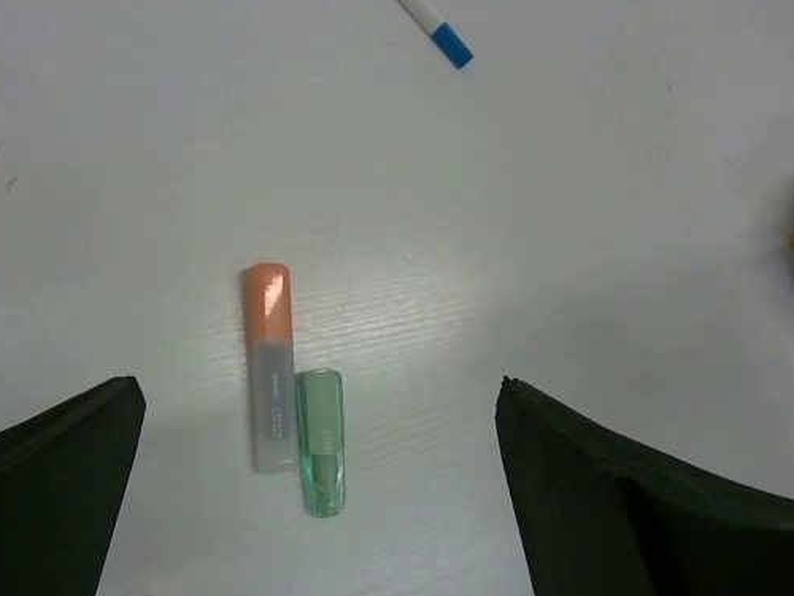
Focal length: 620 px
Suppose the arm on whichever side of the frame is closer handles the orange highlighter seen at (265, 282). Is that the right-side arm? -> no
Suppose the wrist-camera picture is spun 180 degrees. Of the green highlighter seen at (319, 387) or the orange highlighter seen at (265, 282), which ends up closer to the image's bottom? -> the orange highlighter
